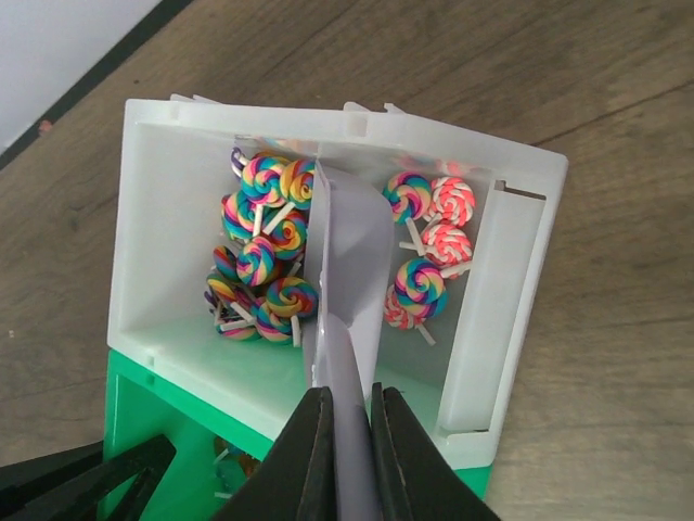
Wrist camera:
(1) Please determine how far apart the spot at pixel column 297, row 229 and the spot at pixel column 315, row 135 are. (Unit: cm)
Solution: About 6.9cm.
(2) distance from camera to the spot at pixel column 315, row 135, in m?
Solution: About 0.144m.
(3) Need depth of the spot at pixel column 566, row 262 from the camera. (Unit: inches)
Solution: About 6.9in.
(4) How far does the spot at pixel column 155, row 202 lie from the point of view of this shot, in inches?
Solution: About 8.0in.
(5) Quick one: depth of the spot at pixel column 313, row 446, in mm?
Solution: About 67mm.
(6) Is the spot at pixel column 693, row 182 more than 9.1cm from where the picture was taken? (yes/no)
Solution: Yes.
